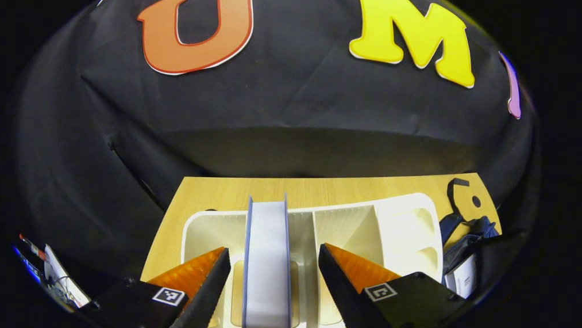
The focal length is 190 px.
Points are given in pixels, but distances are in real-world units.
Pixel (147, 267) and pixel (268, 191) are 0.36 metres apart.
Pixel (162, 225) and pixel (305, 51) are 0.51 metres apart.
Pixel (385, 250) and pixel (164, 282) are 0.23 metres apart.
The distance from the camera to pixel (268, 191) is 0.43 metres.
Seen from the camera, pixel (162, 225) lies at a depth of 0.32 metres.
The distance from the camera to pixel (147, 267) exceeds that to pixel (385, 250) by 0.05 metres.
